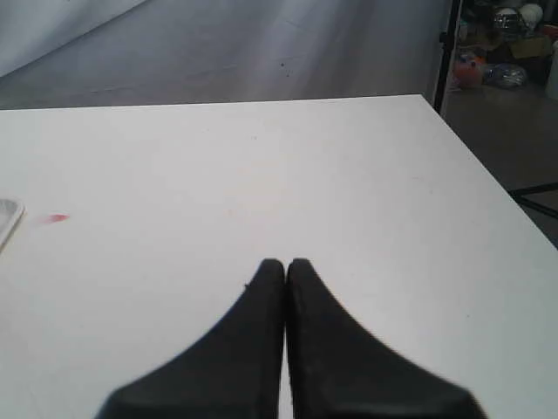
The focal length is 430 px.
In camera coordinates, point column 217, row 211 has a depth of 45.3 centimetres.
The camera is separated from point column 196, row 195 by 47.7 centimetres.
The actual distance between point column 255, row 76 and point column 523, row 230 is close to 90.8 centimetres.
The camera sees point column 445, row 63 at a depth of 120.0 centimetres.
